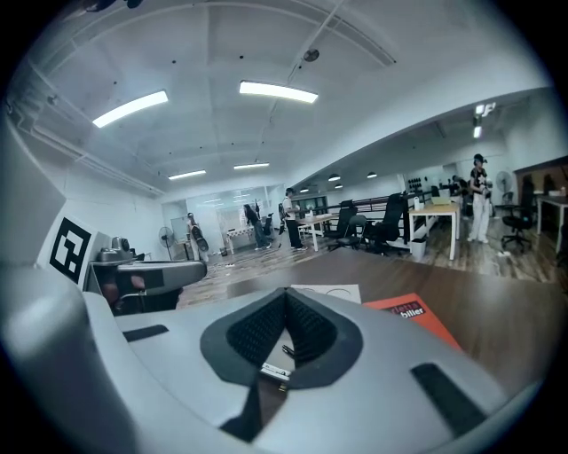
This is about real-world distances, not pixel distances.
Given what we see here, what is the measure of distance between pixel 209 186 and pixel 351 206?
492.4 cm

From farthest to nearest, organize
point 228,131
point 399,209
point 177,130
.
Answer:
1. point 228,131
2. point 177,130
3. point 399,209

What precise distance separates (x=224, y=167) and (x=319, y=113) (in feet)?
12.715

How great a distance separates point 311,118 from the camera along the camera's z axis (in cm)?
310.1

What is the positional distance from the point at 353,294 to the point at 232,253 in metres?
4.550

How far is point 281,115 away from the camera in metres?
2.910

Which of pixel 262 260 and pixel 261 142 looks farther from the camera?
pixel 261 142

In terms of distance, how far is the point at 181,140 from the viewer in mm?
2794

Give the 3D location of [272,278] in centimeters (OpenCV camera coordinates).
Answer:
(-6.5, 27.7, 65.1)

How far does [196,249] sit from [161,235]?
1.848 metres

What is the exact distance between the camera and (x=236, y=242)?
483.8 centimetres

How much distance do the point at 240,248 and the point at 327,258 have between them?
4.565 m

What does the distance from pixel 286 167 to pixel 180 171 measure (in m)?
4.281

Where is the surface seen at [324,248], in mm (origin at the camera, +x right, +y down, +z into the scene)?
(945, 597, 3184)

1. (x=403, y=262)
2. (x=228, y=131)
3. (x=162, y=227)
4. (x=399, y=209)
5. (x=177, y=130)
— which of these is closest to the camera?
(x=403, y=262)

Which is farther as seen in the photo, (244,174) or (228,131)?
(244,174)

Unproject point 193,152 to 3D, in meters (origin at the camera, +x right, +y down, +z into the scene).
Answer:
(-2.972, -2.294, 3.494)

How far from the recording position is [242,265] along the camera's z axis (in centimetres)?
307.4

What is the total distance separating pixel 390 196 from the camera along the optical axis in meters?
2.013

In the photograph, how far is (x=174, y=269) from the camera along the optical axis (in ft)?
0.395

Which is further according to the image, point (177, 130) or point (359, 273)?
point (177, 130)

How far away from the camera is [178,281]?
0.396ft

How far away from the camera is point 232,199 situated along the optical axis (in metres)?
5.039
